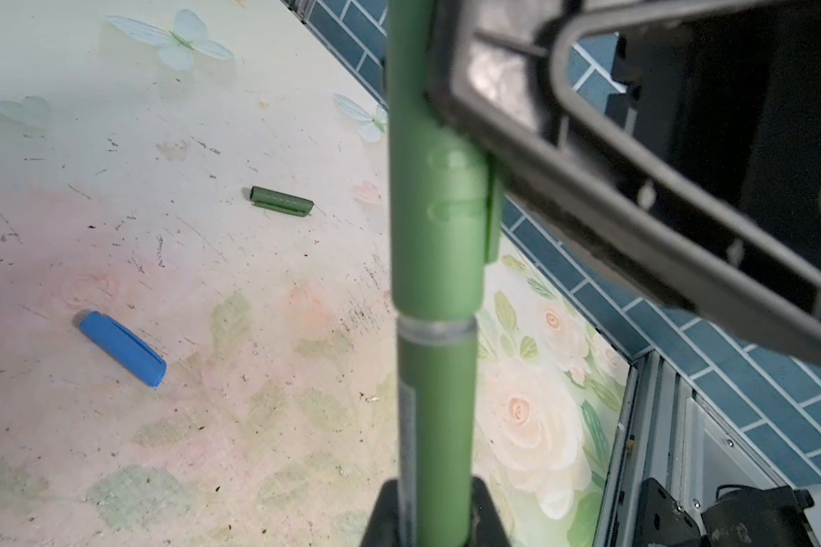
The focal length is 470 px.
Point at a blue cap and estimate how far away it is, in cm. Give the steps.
Location: (113, 336)
Opposite edges: (87, 315), (163, 378)
Size in pixels = √((163 − 87)² + (378 − 315)²) = 99 px
Real size ≈ 5.9 cm
Distance from the camera = focal length × real size ÷ size in pixels = 470 × 5.9 ÷ 99 = 28.0 cm
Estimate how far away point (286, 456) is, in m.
0.32
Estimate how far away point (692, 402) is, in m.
0.64
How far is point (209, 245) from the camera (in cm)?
38.1
